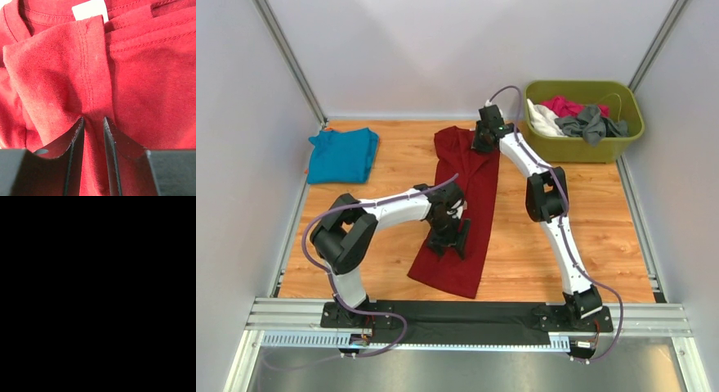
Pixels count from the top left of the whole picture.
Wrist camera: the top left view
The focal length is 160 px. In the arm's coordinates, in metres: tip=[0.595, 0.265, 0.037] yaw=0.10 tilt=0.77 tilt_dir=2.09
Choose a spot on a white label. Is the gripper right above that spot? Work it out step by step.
White label: at (89, 9)
Where the gripper would land: (94, 122)
Error right in the image ≈ -0.001 m
Error up in the image ≈ 0.095 m
Image right, in the arm's axes = (cos(yaw), sin(yaw)) = (cos(0.10), sin(0.10)) = (0.995, 0.100)
Image up, in the arm's axes = (-sin(yaw), cos(yaw)) = (-0.100, 0.995)
Move = error right · image right + error up · image up = -0.001 · (0.995, 0.100) + 0.095 · (-0.100, 0.995) = (-0.010, 0.094) m
Goal = tip + move = (0.595, 0.265) + (-0.010, 0.094) = (0.585, 0.359) m
Distance to move = √((-0.010)² + 0.094²) = 0.095 m
Lined up (within 0.02 m)? 0.095 ≥ 0.02, so no
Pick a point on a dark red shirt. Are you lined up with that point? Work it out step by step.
Dark red shirt: at (164, 83)
Where the gripper would land: (94, 122)
Error right in the image ≈ 0.058 m
Error up in the image ≈ 0.036 m
Image right, in the arm's axes = (cos(yaw), sin(yaw)) = (cos(0.10), sin(0.10)) = (0.995, 0.100)
Image up, in the arm's axes = (-sin(yaw), cos(yaw)) = (-0.100, 0.995)
Move = error right · image right + error up · image up = 0.058 · (0.995, 0.100) + 0.036 · (-0.100, 0.995) = (0.054, 0.042) m
Goal = tip + move = (0.595, 0.265) + (0.054, 0.042) = (0.649, 0.307) m
Distance to move = √(0.054² + 0.042²) = 0.068 m
Lined up (within 0.02 m)? 0.068 ≥ 0.02, so no
